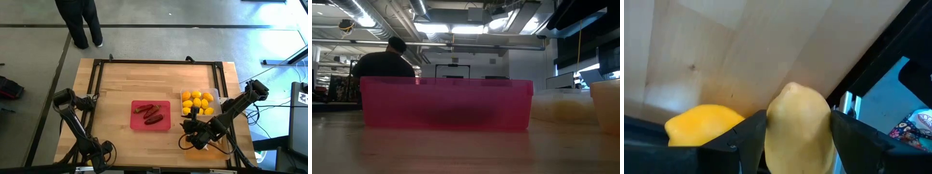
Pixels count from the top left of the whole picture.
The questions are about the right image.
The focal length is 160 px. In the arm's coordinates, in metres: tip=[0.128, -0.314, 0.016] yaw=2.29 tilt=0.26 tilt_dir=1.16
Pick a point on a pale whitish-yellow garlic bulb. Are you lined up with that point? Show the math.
Pale whitish-yellow garlic bulb: pixel (799, 123)
Spot straight below the gripper: (793, 115)
Error right in the image ≈ 0.002 m
Error up in the image ≈ 0.002 m
Image right, in the arm's axes = (cos(yaw), sin(yaw)) = (cos(2.29), sin(2.29)) = (-0.659, 0.752)
Image up, in the arm's axes = (-sin(yaw), cos(yaw)) = (-0.752, -0.659)
Move = error right * image right + error up * image up = 0.002 * (-0.659, 0.752) + 0.002 * (-0.752, -0.659) = (-0.003, 0.000) m
Target = tip + move = (0.128, -0.314) + (-0.003, 0.000) = (0.125, -0.314) m
Length of the move = sqrt((-0.003)^2 + 0.000^2) = 0.003 m
Lined up (within 0.02 m)? 0.003 < 0.02, so yes
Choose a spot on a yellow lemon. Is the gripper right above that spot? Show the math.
Yellow lemon: pixel (701, 122)
Spot straight below the gripper: (793, 115)
Error right in the image ≈ -0.064 m
Error up in the image ≈ -0.002 m
Image right, in the arm's axes = (cos(yaw), sin(yaw)) = (cos(2.29), sin(2.29)) = (-0.659, 0.752)
Image up, in the arm's axes = (-sin(yaw), cos(yaw)) = (-0.752, -0.659)
Move = error right * image right + error up * image up = -0.064 * (-0.659, 0.752) + (-0.002) * (-0.752, -0.659) = (0.044, -0.047) m
Target = tip + move = (0.128, -0.314) + (0.044, -0.047) = (0.172, -0.361) m
Length of the move = sqrt(0.044^2 + (-0.047)^2) = 0.064 m
Lined up (within 0.02 m)? 0.064 >= 0.02, so no
